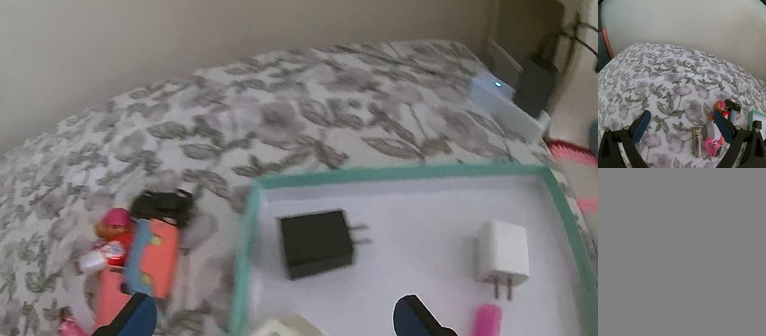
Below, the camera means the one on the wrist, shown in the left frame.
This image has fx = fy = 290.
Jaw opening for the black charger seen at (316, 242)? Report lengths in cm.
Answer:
Around 5.0 cm, I'd say.
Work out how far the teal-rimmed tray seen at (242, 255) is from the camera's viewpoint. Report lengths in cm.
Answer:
20.6 cm, roughly.
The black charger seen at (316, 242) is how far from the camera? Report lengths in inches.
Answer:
Somewhere near 7.8 in.
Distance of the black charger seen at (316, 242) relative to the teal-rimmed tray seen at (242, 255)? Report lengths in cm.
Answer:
They're about 5.5 cm apart.
